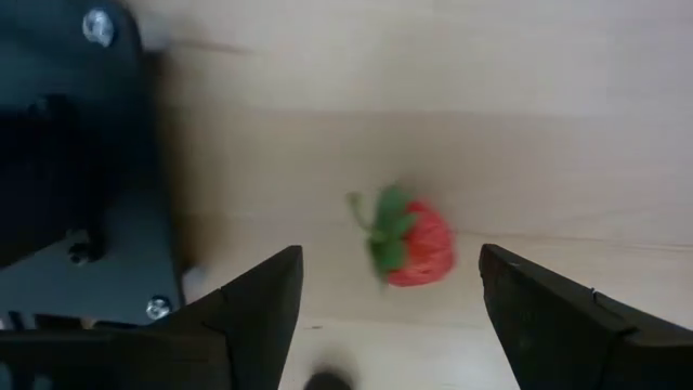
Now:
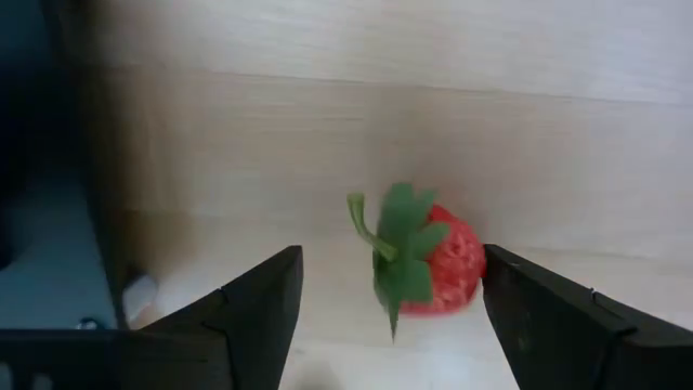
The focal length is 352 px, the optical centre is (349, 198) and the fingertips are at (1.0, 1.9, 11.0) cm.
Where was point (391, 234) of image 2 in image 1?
[382, 223]
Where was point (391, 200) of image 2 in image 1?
[383, 198]
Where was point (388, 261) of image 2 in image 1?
[378, 243]
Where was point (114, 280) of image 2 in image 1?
[176, 267]
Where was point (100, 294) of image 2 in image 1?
[167, 278]
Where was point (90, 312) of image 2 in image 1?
[159, 291]
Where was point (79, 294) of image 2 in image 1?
[151, 278]
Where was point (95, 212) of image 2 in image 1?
[166, 215]
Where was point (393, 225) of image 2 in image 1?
[383, 216]
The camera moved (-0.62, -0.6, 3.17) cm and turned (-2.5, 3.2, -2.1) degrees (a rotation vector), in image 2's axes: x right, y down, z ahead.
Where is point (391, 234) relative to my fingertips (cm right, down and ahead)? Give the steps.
In image 1: (382, 223)
Lens distortion: small
Corrected for the turn = (382, 223) rotated by (2.5, -3.2, 2.1) degrees = (362, 208)
Parallax in x = 362 - 391 = -29 px
Pixels from centre = 362 - 349 = 13 px
Depth = (focal length · move right - pixels from centre · move ahead) / parallax = (352 · (-0.62) - 13 · 3.17) / (-29) = (-218.24 - 41.21) / (-29) = -259.45 / (-29) = 8.9 cm
Right of the camera = (x - centre x) · depth / focal length = (391 - 349) · 8.9 / 352 = 1.1 cm
Down from the camera = (y - centre y) · depth / focal length = (234 - 198) · 8.9 / 352 = 0.9 cm
From the fingertips = (right, down, depth) - fingertips = (1.1, 0.9, 8.9) - (1.0, 1.9, 11.0) = (0.1, -1.0, -2.1) cm
Would the fingertips close on that exact spot? maybe
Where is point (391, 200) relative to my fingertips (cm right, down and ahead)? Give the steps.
In image 1: (383, 198)
Lens distortion: small
Corrected for the turn = (383, 198) rotated by (2.5, -3.2, 2.1) degrees = (364, 184)
Parallax in x = 364 - 391 = -27 px
Pixels from centre = 364 - 349 = 15 px
Depth = (focal length · move right - pixels from centre · move ahead) / parallax = (352 · (-0.62) - 15 · 3.17) / (-27) = (-218.24 - 47.55) / (-27) = -265.79 / (-27) = 9.8 cm
Right of the camera = (x - centre x) · depth / focal length = (391 - 349) · 9.8 / 352 = 1.2 cm
Down from the camera = (y - centre y) · depth / focal length = (200 - 198) · 9.8 / 352 = 0.1 cm
From the fingertips = (right, down, depth) - fingertips = (1.2, 0.1, 9.8) - (1.0, 1.9, 11.0) = (0.2, -1.8, -1.2) cm
Would the fingertips close on that exact spot? no
